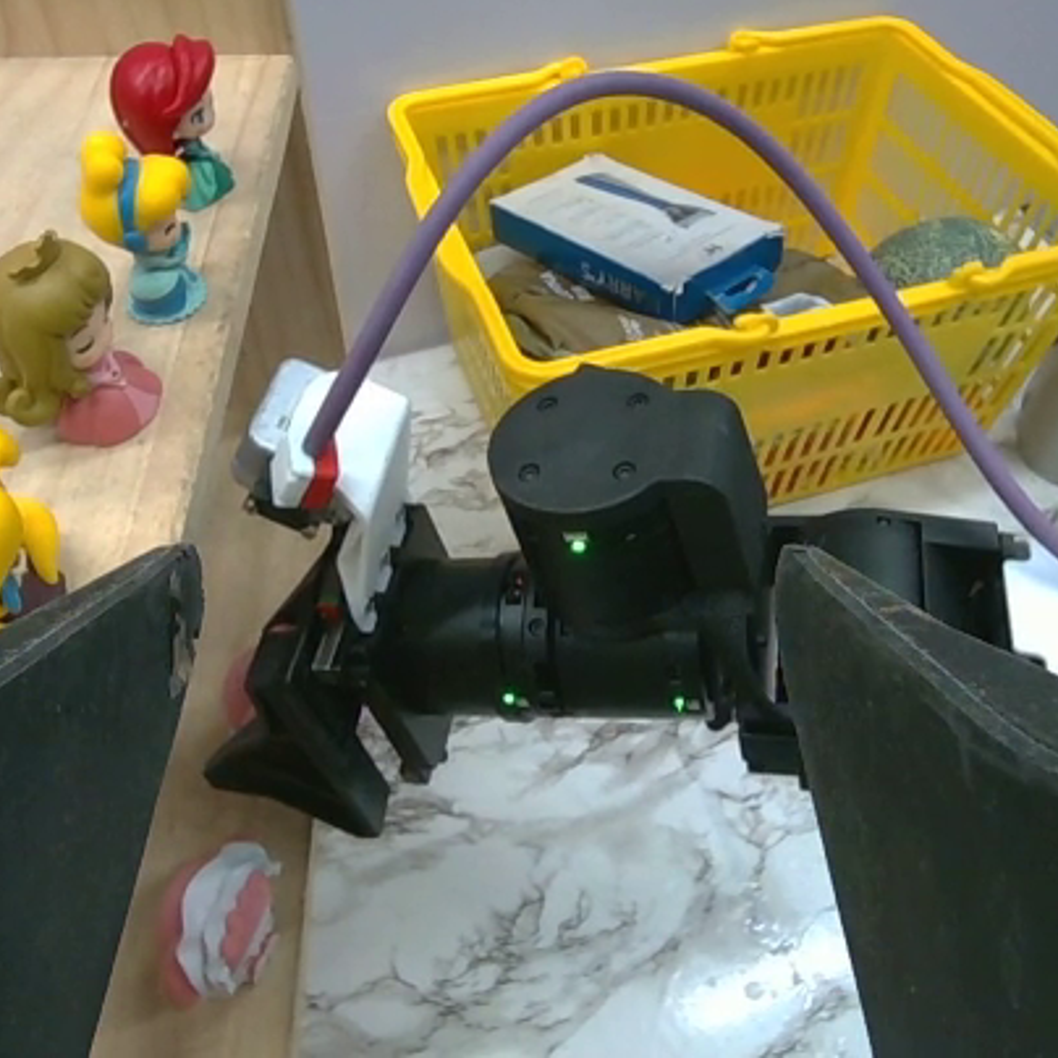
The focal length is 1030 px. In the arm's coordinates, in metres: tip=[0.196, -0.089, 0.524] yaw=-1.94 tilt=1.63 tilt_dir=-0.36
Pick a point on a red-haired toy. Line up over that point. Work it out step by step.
Red-haired toy: at (163, 82)
Where the gripper would land: (494, 823)
Error right in the image ≈ -0.111 m
Error up in the image ≈ 0.219 m
Image right, in the arm's axes = (cos(yaw), sin(yaw)) = (cos(-1.94), sin(-1.94)) = (-0.361, -0.933)
Image up, in the arm's axes = (-sin(yaw), cos(yaw)) = (0.933, -0.361)
Move = error right × image right + error up × image up = -0.111 × (-0.361, -0.933) + 0.219 × (0.933, -0.361) = (0.244, 0.025) m
Target = tip + move = (0.196, -0.089) + (0.244, 0.025) = (0.440, -0.064) m
Length of the move = √(0.244² + 0.025²) = 0.245 m
Lined up before moving (within 0.02 m)? 0.245 ≥ 0.02, so no
